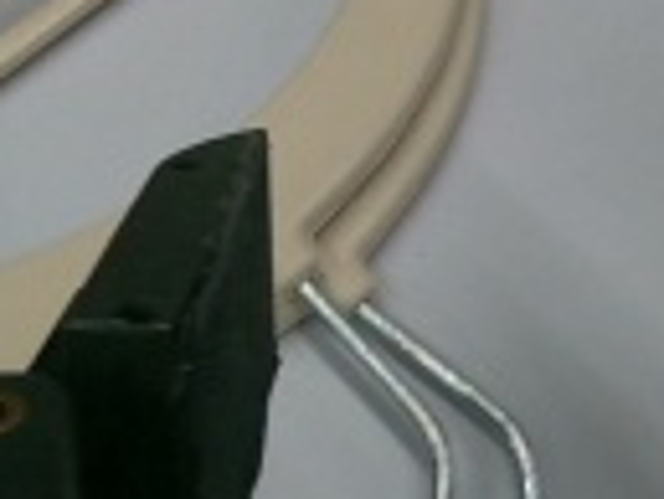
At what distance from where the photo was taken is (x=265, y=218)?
0.098m

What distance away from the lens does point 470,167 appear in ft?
0.516

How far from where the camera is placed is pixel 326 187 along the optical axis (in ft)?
0.502

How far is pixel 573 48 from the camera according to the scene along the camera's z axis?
165mm

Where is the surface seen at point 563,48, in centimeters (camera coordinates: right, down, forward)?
(3.5, -3.0, 16.5)

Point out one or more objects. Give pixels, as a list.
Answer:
- wire hooks [445, 486]

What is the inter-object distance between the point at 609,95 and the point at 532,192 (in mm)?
20

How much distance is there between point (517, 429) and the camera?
5.41 inches

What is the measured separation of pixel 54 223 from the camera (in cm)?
16.2

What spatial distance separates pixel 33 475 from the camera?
0.064 meters

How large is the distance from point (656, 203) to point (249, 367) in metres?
0.080

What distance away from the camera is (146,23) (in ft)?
0.583

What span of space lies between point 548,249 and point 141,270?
82 millimetres

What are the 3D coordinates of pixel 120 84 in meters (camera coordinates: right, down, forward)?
(-0.032, -0.026, 0.173)

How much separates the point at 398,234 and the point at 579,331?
0.028 m
